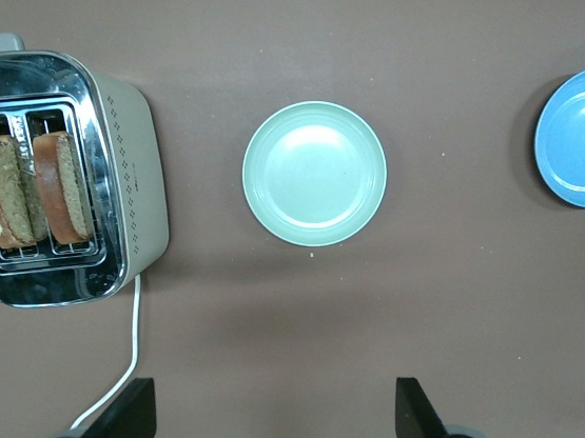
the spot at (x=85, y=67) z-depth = 40.2 cm
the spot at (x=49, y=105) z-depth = 39.0 cm
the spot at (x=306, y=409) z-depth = 64.3 cm
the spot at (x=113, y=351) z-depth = 62.1 cm
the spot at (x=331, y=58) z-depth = 56.6 cm
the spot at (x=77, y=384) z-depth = 62.8 cm
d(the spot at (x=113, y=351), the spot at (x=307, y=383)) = 30.3 cm
